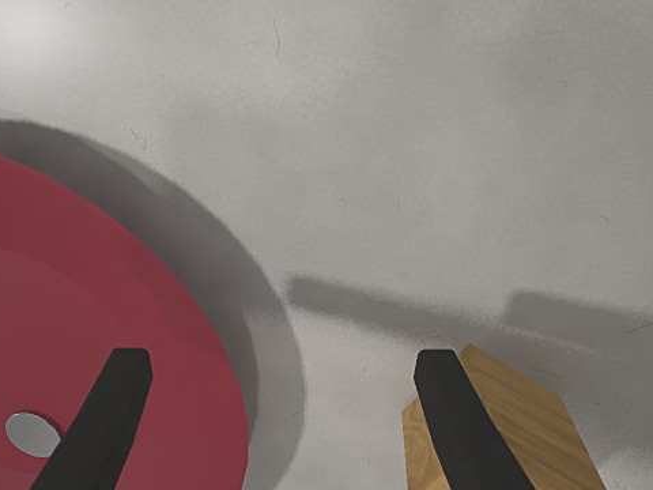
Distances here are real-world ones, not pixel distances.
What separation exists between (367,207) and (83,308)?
0.098 m

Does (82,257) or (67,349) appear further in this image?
(67,349)

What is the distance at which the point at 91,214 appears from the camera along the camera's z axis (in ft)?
0.421

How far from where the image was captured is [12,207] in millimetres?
137

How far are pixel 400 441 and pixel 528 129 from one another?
0.111 meters

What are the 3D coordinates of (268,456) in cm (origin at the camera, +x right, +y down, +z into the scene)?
(-2.2, 7.9, 18.8)

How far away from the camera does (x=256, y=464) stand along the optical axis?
19.0 centimetres

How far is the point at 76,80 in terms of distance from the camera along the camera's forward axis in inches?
5.29

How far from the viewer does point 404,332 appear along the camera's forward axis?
161mm

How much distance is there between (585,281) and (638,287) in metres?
0.014

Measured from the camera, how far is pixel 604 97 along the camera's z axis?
0.128m

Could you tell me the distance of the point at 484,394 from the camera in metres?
0.140

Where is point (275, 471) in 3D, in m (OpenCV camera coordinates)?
(-0.019, 0.085, 0.191)

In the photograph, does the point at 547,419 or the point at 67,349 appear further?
the point at 67,349

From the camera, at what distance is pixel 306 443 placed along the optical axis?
184 millimetres

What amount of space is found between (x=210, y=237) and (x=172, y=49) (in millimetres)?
54
